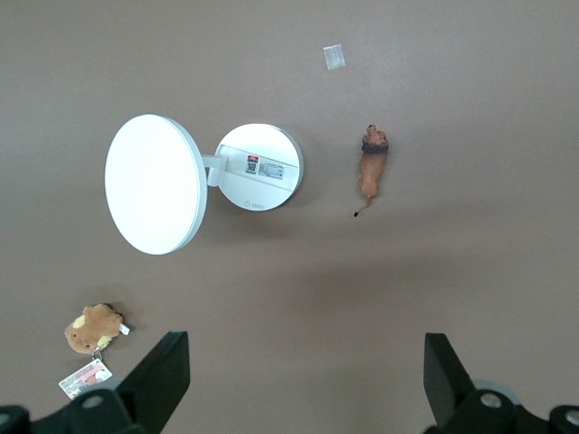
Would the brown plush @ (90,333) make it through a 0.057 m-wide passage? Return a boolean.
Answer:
False
